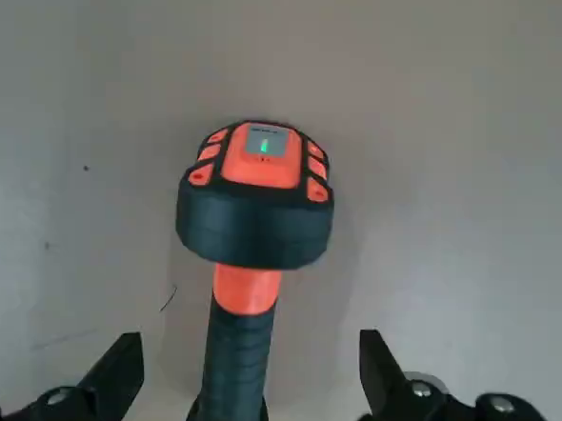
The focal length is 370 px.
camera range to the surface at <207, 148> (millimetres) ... 181
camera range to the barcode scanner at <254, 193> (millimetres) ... 144
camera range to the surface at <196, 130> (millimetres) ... 224
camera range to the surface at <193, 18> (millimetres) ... 217
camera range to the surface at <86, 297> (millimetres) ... 233
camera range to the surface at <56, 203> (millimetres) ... 226
